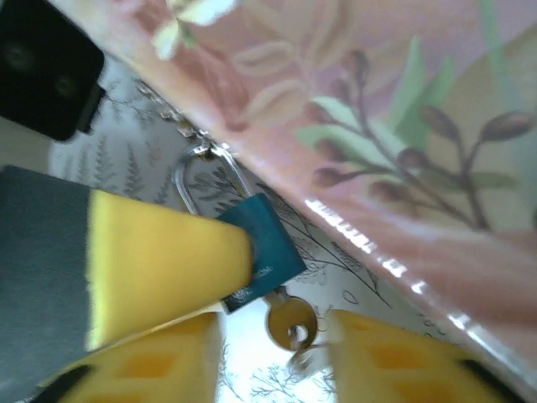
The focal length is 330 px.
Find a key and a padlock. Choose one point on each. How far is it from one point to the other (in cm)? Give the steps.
Key: at (291, 323), depth ≈ 9.7 cm
Padlock: at (264, 243), depth ≈ 8.9 cm
Gap across the image ≈ 2.6 cm
Depth gap = 9.7 - 8.9 = 0.8 cm
Total distance = sqrt(gap across the image^2 + depth gap^2) = sqrt(2.6^2 + 0.8^2) = 2.7 cm
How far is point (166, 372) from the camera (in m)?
0.062
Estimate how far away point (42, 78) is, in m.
0.117
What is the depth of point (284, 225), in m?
0.141
